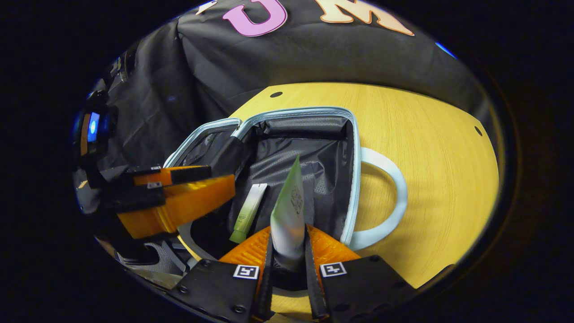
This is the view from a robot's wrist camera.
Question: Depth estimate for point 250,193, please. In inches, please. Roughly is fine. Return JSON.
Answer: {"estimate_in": 10}

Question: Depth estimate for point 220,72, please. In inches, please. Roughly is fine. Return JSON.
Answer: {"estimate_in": 23}

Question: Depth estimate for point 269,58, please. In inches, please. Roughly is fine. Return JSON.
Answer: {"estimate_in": 18}

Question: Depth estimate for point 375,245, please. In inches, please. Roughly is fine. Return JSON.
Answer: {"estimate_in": 6}

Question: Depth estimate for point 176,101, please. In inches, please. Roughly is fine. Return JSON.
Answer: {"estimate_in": 22}

